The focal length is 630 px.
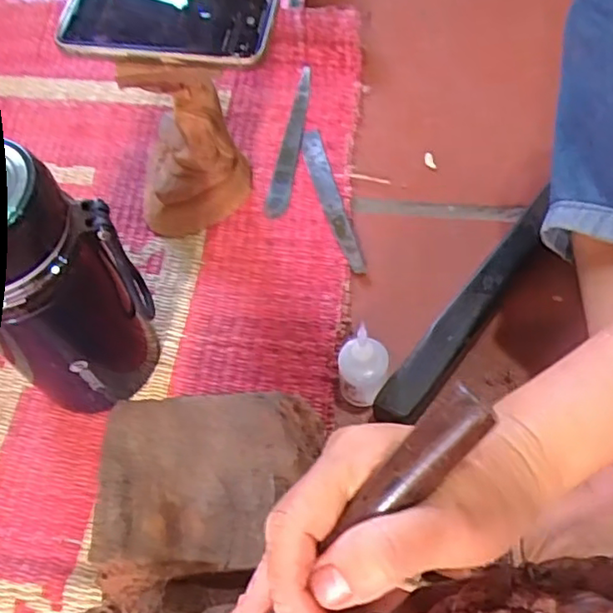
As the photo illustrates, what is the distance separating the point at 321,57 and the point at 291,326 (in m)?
0.31

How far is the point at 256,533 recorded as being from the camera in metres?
0.35

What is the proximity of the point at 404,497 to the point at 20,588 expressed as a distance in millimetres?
331

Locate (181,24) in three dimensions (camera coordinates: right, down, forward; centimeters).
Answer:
(-8.7, -19.6, 43.9)

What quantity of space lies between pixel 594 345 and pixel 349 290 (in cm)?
27.2

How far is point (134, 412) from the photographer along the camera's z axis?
391mm

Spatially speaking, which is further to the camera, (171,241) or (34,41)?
(34,41)

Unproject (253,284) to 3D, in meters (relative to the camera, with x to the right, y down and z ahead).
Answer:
(-0.045, -0.019, 0.543)

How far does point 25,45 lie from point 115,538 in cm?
57.0

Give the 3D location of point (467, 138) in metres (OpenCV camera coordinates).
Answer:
(0.157, -0.163, 0.617)

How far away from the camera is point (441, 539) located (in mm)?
210

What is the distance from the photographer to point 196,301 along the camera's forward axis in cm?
53.3

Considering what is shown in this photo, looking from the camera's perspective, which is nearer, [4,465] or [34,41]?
[4,465]

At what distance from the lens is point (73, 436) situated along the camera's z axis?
484mm

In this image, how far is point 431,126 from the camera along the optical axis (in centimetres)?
62.1

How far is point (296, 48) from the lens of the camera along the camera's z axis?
0.66m

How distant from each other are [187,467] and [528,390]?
0.20 metres

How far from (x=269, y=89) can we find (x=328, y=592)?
54.4 cm

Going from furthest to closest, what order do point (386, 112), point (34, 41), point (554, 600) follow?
point (34, 41) > point (386, 112) > point (554, 600)

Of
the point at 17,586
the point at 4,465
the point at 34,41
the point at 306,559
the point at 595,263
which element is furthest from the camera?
the point at 34,41

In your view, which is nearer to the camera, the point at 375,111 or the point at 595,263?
the point at 595,263

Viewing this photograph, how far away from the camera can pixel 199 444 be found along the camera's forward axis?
376mm

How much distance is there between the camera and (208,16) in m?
0.43
